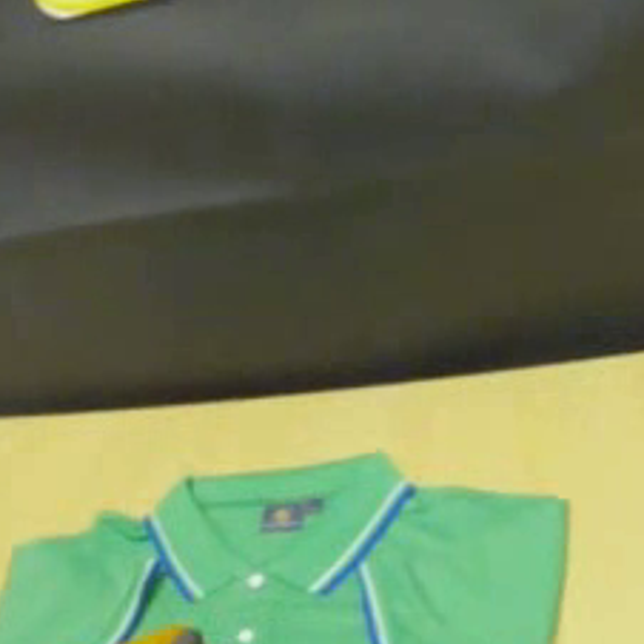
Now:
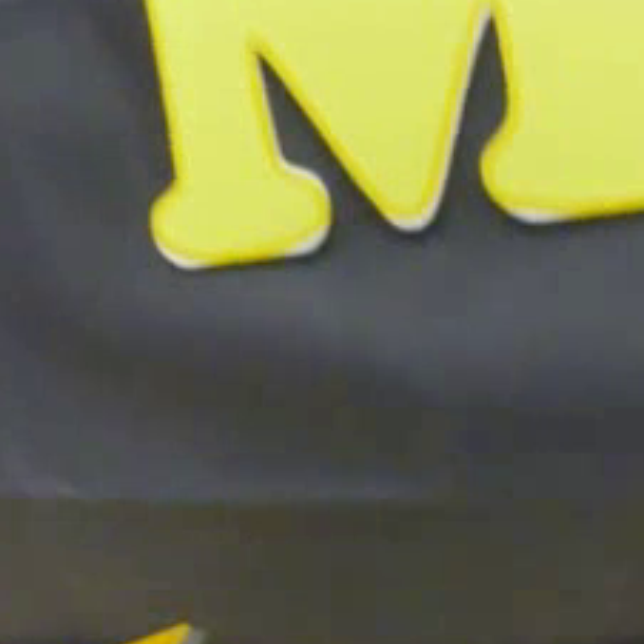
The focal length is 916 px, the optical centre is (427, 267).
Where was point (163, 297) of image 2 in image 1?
[44, 46]
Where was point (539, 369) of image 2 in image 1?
[359, 80]
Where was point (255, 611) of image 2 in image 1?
[140, 333]
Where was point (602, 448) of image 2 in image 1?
[418, 148]
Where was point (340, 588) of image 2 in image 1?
[211, 300]
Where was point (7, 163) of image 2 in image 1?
out of view
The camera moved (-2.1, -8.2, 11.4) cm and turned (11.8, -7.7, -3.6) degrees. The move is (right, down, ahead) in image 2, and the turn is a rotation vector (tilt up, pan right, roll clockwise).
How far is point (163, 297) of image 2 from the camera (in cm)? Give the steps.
Match in image 1: (44, 46)
Lens distortion: too large to triangulate
Depth ≈ 55.5 cm
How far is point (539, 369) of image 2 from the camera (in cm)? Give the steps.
Match in image 1: (359, 80)
Lens distortion: too large to triangulate
Depth ≈ 51.7 cm
